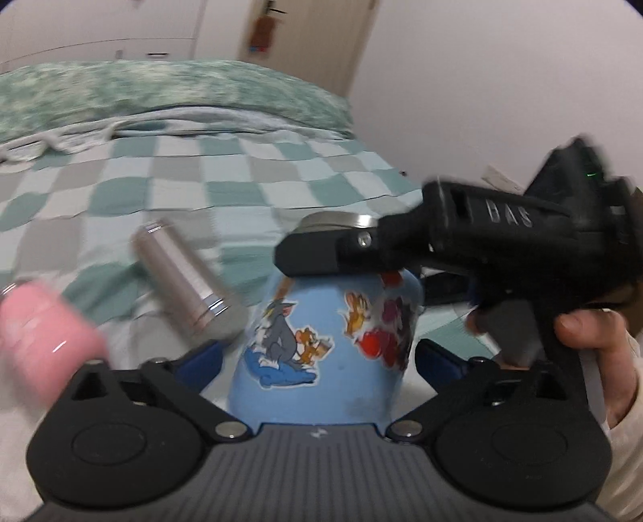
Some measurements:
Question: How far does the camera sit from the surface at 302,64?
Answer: 67.8 inches.

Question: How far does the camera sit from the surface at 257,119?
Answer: 28.1 inches.

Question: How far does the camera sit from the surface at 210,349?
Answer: 4.8 inches.

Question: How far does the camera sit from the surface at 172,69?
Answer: 24.1 inches.

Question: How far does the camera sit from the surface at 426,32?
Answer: 54.4 inches.

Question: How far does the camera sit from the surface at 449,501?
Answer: 1.5 inches.

